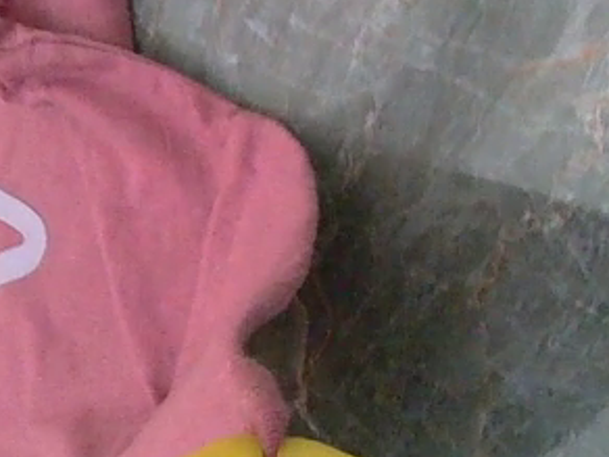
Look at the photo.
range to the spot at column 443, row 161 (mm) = 206
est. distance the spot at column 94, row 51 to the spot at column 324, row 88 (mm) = 78
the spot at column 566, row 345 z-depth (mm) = 193
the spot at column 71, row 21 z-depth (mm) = 265
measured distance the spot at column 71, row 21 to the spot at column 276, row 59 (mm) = 79
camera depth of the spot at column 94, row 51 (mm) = 252
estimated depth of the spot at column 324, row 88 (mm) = 225
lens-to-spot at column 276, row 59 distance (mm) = 233
